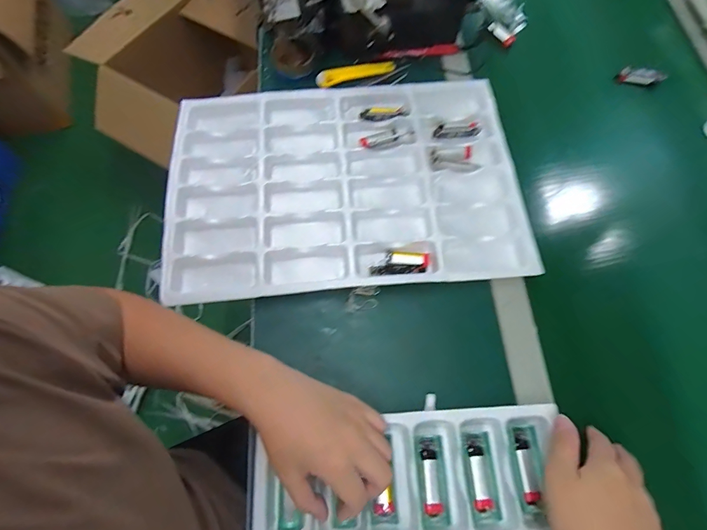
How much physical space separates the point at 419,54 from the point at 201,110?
1.192 ft

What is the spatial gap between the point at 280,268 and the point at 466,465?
0.30 meters

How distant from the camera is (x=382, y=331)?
18.11 inches

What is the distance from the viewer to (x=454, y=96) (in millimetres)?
588

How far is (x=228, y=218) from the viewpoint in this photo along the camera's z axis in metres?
0.50

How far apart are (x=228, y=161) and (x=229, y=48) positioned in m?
0.97

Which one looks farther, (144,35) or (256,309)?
(144,35)

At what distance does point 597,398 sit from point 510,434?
0.582 feet

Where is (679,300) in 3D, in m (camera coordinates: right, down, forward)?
(0.417, 0.045, 0.490)

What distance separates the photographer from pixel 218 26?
1.39m

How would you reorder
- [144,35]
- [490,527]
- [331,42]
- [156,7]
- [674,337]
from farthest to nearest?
[156,7]
[144,35]
[331,42]
[674,337]
[490,527]

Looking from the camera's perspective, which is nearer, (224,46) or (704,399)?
(704,399)

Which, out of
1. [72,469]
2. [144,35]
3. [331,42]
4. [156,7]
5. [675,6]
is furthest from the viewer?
[156,7]

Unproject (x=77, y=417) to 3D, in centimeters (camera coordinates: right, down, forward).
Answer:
(-18.6, 10.3, 25.7)

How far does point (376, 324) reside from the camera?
46.3 centimetres

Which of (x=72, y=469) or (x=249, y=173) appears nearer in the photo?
(x=72, y=469)

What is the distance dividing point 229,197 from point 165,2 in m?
1.17

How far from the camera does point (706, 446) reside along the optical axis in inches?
16.40

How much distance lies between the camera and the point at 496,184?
51.5 centimetres

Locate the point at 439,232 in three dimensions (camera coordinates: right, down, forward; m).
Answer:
(0.110, -0.042, 0.491)

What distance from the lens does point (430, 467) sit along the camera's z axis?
1.277 ft

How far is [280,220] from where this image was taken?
1.641 ft

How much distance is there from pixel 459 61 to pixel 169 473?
0.68m
